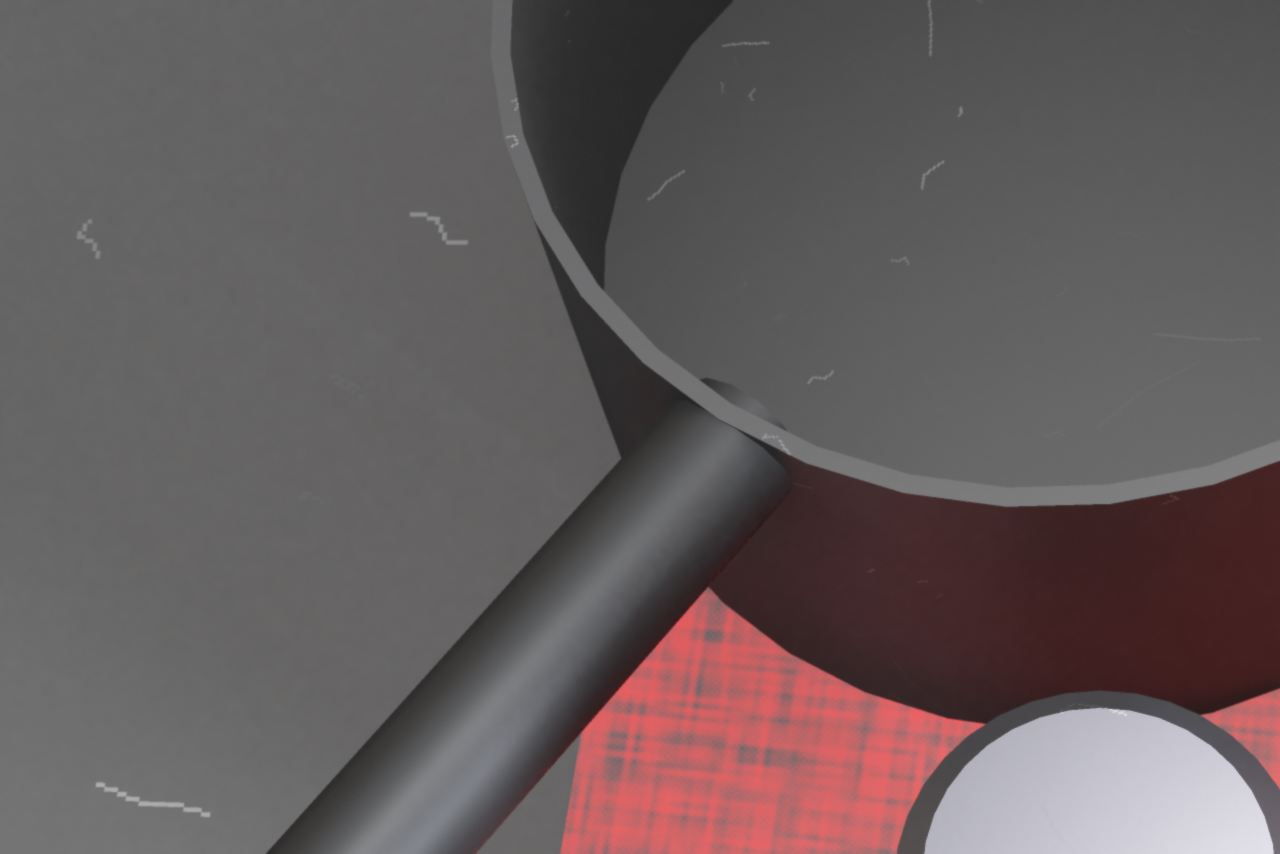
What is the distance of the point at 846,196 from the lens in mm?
771

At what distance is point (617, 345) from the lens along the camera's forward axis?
0.668m

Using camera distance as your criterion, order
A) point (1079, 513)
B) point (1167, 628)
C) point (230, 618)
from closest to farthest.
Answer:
point (1079, 513)
point (1167, 628)
point (230, 618)

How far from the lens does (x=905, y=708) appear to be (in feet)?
2.409

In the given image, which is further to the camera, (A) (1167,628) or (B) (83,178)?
(B) (83,178)

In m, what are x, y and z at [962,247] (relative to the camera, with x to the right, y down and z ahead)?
(0.055, -0.030, 0.764)

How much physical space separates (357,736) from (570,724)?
11.4cm

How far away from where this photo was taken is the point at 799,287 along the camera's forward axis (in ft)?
2.508

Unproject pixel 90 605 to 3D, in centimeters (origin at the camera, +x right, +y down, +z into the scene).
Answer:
(-9.3, 3.0, 76.0)

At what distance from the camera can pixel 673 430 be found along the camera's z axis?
0.655 meters

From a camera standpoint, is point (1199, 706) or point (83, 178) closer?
point (1199, 706)

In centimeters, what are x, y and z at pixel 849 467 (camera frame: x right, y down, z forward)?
(3.0, 0.6, 64.9)

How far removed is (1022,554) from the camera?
660mm

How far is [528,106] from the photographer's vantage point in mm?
699

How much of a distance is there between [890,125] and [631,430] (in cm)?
9.6

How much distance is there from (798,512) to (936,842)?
0.100m

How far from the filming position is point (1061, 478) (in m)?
0.744

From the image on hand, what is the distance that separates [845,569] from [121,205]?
173 millimetres

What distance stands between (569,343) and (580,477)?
0.025 meters

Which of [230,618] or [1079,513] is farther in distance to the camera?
[230,618]

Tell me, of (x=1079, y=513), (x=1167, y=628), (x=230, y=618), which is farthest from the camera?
(x=230, y=618)

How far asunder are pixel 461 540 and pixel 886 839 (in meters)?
0.090

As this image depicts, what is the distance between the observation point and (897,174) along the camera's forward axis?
77.1 cm
